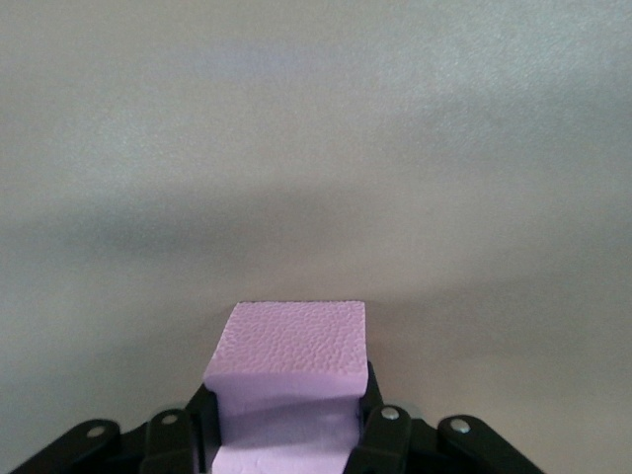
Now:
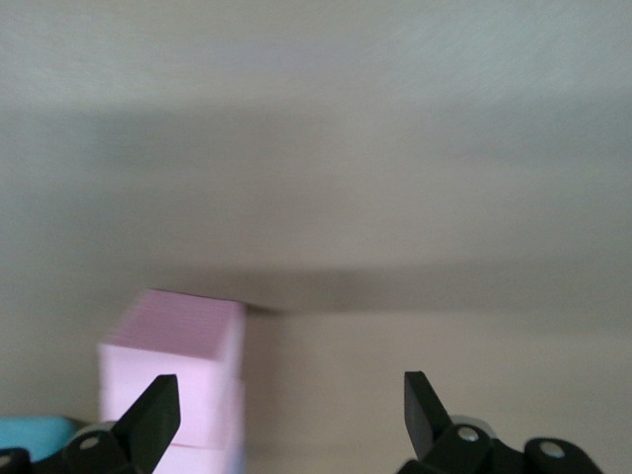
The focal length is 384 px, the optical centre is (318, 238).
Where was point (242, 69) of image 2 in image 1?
out of view
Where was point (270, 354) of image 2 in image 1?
[415, 375]
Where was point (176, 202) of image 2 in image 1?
[258, 186]
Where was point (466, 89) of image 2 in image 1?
out of view
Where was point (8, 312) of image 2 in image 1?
[74, 383]
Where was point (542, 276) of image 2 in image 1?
out of view
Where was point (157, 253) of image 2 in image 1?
[243, 262]
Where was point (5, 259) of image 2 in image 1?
[62, 312]
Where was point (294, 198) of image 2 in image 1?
[414, 142]
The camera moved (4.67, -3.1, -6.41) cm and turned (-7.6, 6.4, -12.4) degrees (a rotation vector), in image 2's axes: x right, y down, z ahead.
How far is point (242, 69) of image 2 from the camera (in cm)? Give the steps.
Same point in image 1: out of view, so can't triangulate
Depth by eye: about 19.9 cm
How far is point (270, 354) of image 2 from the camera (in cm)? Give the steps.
Same point in image 1: (415, 375)
Lens distortion: small
With the camera's turn undone = (415, 375) rotated by (7.6, -6.4, 12.4) degrees = (343, 330)
Shift in x = 343 - 270 = 73 px
Pixels from centre = 343 - 318 = 25 px
Depth = (focal length * move right - pixels from centre * move ahead) / shift = (384 * 4.67 - 25 * (-6.41)) / 73 = (1793.28 - (-160.25)) / 73 = 1953.53 / 73 = 26.8 cm
